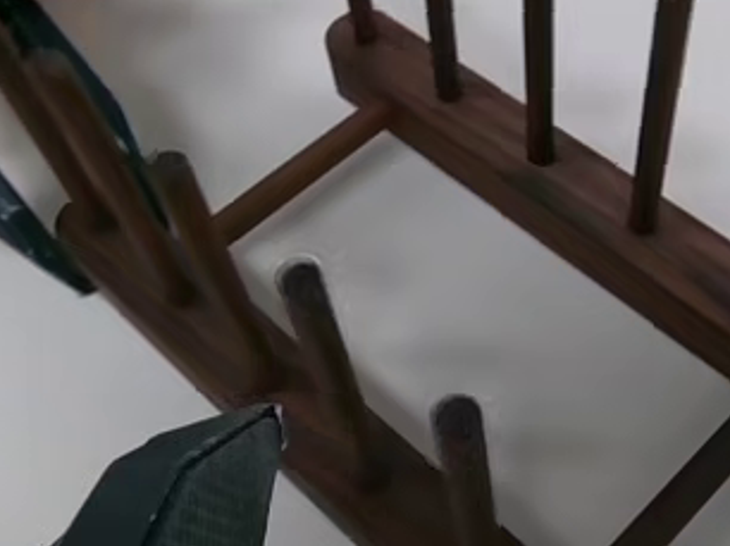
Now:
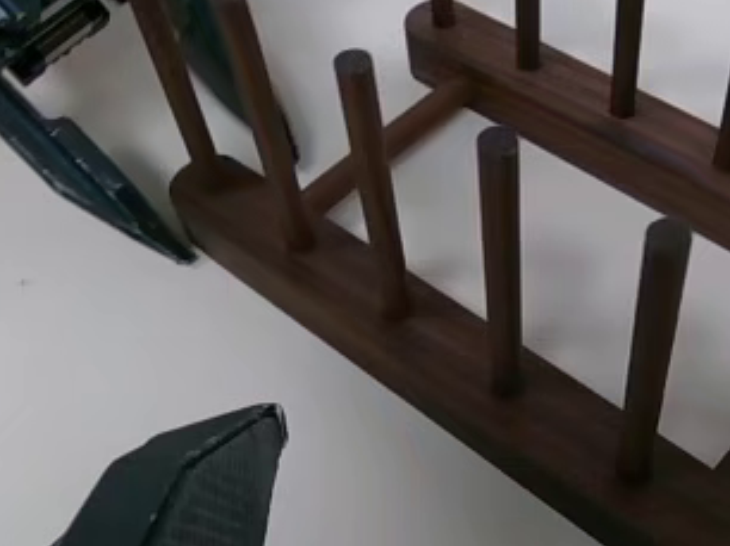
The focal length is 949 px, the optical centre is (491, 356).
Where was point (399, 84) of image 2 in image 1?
[326, 99]
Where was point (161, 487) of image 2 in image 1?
on the gripper
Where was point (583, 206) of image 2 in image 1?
[496, 255]
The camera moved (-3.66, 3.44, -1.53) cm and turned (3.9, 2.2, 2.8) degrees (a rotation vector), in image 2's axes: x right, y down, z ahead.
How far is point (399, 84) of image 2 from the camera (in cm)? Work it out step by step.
Same point in image 1: (326, 99)
Lens distortion: small
Without the rotation = (326, 99) rotated by (-3.9, -2.2, -2.8) degrees = (280, 175)
Parallax in x = 280 - 399 = -119 px
Pixels from centre = 280 - 491 = -211 px
Depth = (focal length * move right - pixels from centre * move ahead) / parallax = (949 * (-3.66) - (-211) * (-1.53)) / (-119) = (-3473.34 - 322.83) / (-119) = -3796.17 / (-119) = 31.9 cm
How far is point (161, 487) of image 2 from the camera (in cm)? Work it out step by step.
Same point in image 1: it moves with the camera, so can't triangulate
Depth: about 7.8 cm
